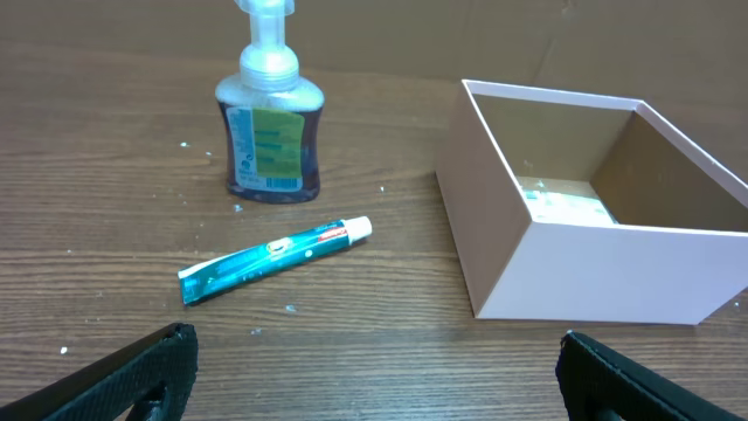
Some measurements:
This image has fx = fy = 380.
**Question:** Check: the teal toothpaste tube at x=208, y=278 lies to the left of the end effector?
**Answer:** yes

**Question:** how much further does the gripper need to advance to be level with the teal toothpaste tube
**Answer:** ~14.5 cm

